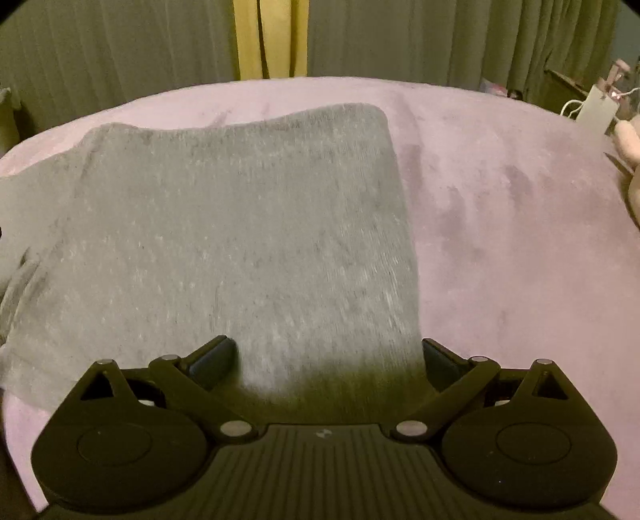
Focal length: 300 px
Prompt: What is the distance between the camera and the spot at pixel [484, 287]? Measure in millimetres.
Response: 184 millimetres.

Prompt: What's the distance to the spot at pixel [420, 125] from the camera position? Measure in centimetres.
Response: 30.5 centimetres.

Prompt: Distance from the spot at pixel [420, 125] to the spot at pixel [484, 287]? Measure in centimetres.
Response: 22.1 centimetres.

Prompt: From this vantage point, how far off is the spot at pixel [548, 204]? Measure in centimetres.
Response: 23.3 centimetres.

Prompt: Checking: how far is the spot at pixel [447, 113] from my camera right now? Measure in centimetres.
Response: 33.2 centimetres.

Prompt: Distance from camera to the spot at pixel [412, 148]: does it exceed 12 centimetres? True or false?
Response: True.

